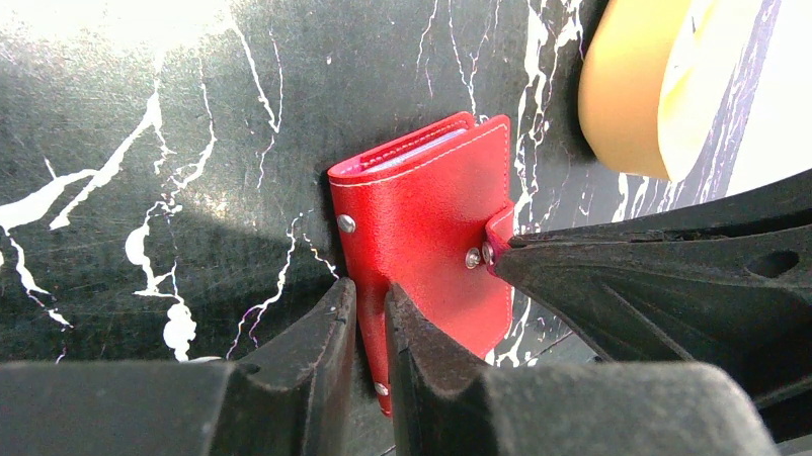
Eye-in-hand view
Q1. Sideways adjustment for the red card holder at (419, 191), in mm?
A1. 17 mm to the right, roughly.

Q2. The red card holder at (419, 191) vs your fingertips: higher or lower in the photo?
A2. In the photo, the red card holder at (419, 191) appears higher than the fingertips.

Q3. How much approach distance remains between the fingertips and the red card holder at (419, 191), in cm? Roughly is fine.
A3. That'd be 2 cm.

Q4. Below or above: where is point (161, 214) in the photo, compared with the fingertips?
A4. Point (161, 214) appears above the fingertips in the photo.

